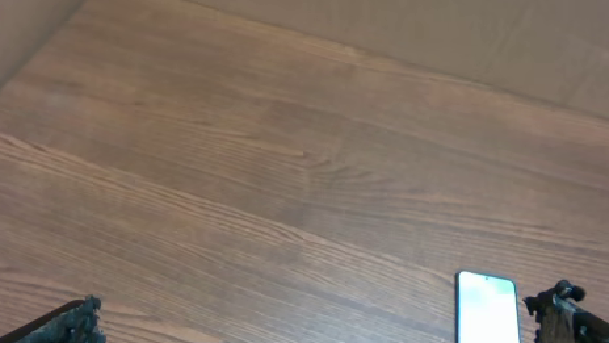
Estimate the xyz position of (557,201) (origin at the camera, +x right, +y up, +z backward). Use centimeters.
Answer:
(37.6, -4.5, -63.0)

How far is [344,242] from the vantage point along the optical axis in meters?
0.561

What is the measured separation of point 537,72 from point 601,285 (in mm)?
350

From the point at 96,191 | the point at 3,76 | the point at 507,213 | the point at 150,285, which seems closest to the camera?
the point at 150,285

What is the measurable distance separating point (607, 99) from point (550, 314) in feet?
2.597

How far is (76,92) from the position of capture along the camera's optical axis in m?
0.650

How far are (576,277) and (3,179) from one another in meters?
0.777

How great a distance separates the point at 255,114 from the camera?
660 mm

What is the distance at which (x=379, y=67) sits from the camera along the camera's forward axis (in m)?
0.746

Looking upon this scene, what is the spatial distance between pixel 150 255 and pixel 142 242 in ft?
0.070

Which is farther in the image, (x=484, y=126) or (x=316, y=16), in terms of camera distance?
(x=316, y=16)

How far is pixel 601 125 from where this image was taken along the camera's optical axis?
727 mm

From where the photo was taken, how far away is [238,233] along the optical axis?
55.3cm

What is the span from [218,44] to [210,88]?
104 millimetres

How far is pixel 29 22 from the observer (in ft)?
2.201

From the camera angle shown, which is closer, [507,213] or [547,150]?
[507,213]

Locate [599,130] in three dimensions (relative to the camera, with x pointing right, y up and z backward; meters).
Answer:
(0.500, 0.069, -0.719)

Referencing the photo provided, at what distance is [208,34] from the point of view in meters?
0.747

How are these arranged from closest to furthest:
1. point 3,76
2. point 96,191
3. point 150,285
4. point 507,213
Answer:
1. point 150,285
2. point 96,191
3. point 507,213
4. point 3,76

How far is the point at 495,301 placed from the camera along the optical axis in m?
0.533

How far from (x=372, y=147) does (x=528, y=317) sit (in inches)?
12.08

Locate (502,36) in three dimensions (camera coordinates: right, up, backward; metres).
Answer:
(0.315, 0.216, -0.679)
